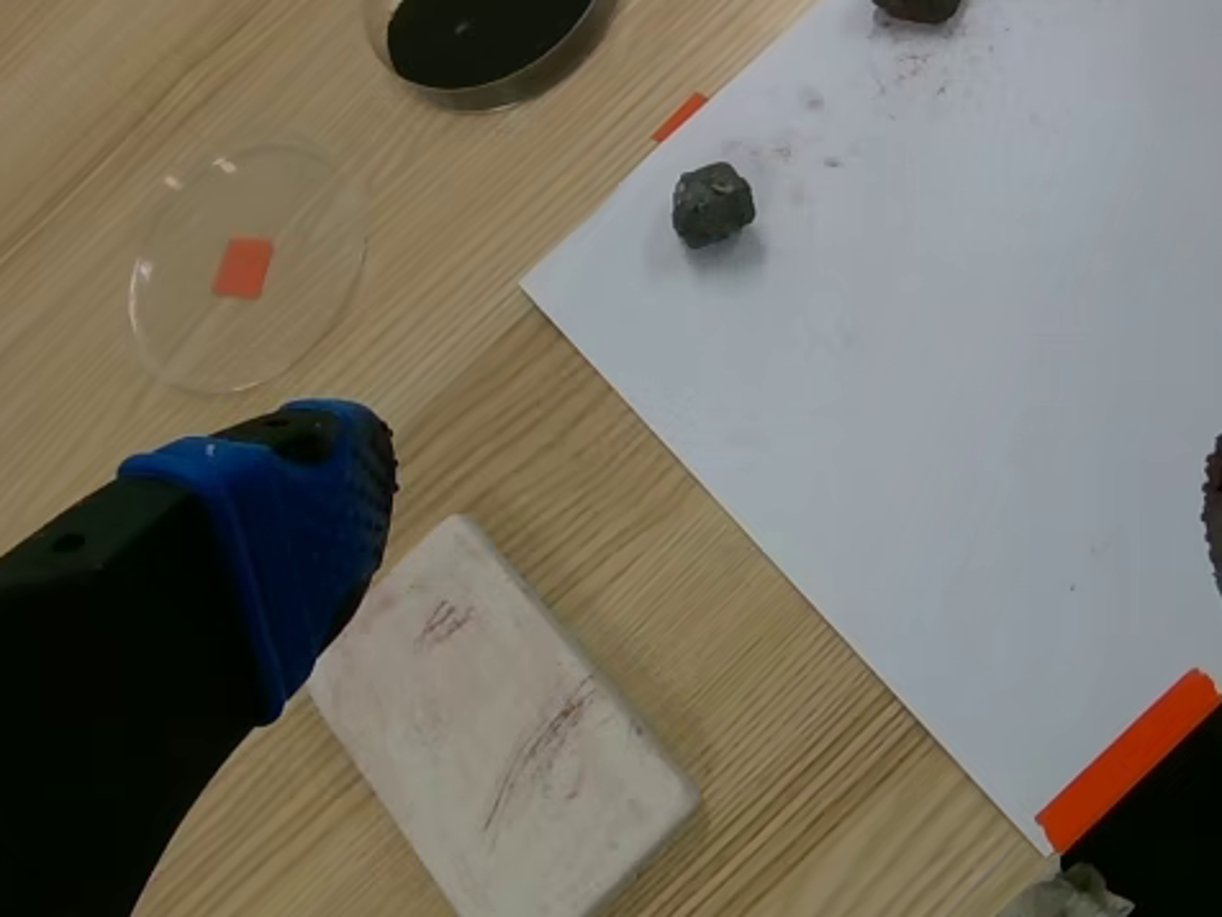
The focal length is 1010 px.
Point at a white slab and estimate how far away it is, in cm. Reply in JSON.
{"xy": [527, 787], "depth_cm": 24.3}
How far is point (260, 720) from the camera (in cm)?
9.3
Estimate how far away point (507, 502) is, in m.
0.284
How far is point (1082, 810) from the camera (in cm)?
22.4
